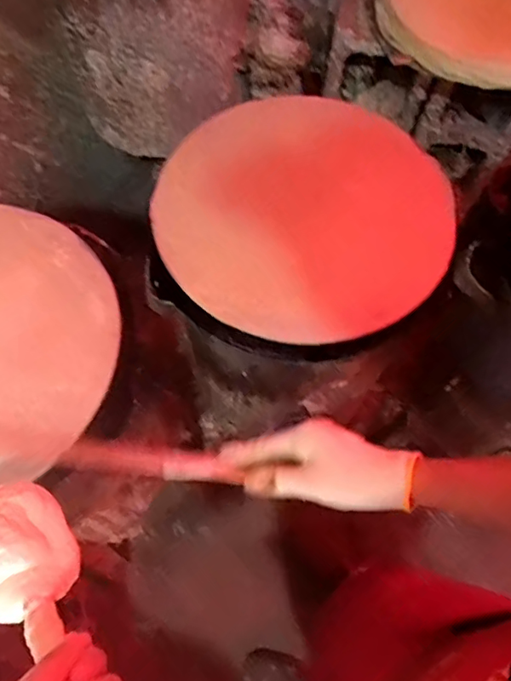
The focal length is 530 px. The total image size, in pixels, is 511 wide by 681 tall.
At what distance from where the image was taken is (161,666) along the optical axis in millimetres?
1179

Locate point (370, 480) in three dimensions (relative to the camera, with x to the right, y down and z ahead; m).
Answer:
(0.096, 0.117, 0.439)

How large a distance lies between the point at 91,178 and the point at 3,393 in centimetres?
101.3

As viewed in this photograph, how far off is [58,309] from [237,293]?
200 mm

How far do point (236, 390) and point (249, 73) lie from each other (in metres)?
0.621

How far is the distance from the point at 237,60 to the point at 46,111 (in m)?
0.490

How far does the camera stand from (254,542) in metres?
1.254

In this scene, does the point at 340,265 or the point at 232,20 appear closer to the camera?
the point at 340,265

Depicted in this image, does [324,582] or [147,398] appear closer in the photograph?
[147,398]

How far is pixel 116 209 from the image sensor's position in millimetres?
1530

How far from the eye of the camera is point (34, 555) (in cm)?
41.0

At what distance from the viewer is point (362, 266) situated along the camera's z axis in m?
0.633

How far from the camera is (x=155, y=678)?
1167mm

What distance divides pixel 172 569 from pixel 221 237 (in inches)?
35.63

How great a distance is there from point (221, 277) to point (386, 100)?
0.659 metres

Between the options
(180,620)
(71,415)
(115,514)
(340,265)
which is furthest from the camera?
(180,620)

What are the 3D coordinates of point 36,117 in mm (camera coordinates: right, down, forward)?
(-497, -507, 1195)

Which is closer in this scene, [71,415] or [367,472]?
[367,472]

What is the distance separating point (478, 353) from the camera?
0.810 m

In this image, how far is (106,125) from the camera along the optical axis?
106.4cm

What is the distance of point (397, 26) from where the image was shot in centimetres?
89.2

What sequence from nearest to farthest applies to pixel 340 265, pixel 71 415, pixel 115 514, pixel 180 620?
pixel 71 415 < pixel 340 265 < pixel 115 514 < pixel 180 620

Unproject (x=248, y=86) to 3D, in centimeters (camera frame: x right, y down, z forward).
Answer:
(-1.4, -50.4, 104.4)
